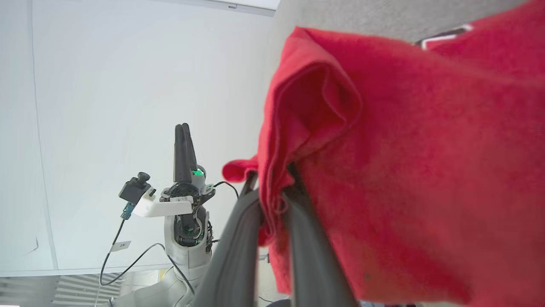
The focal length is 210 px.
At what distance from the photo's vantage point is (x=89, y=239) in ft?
2.38

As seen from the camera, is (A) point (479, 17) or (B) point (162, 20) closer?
(A) point (479, 17)

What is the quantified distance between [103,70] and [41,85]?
0.19 metres

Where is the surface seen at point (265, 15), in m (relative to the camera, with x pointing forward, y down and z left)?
(0.732, -0.483, 0.022)

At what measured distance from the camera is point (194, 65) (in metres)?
0.70

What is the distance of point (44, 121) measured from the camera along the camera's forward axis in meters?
0.64

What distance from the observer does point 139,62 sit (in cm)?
66.1

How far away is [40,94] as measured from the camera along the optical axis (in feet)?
1.99

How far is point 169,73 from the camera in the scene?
0.69 metres

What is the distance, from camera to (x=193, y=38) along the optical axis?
27.02 inches

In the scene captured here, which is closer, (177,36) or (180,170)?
(180,170)

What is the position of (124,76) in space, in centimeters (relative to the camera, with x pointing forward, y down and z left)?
(65.9, -24.2, 47.6)

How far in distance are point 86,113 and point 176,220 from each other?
0.60m

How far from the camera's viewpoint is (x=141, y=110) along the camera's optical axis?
0.69 meters

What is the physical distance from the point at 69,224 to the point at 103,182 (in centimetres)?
20.7

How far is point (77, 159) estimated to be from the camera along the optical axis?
674 millimetres

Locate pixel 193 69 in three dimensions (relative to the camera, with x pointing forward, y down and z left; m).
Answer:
(0.699, -0.278, 0.266)

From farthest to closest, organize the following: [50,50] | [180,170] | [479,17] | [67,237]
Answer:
[67,237]
[50,50]
[180,170]
[479,17]

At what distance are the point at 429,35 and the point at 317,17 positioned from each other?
7.88 inches

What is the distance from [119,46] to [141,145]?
32.2 centimetres

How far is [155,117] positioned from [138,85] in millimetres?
113

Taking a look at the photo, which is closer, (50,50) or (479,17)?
(479,17)

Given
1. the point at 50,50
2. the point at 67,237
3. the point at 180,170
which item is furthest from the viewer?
the point at 67,237
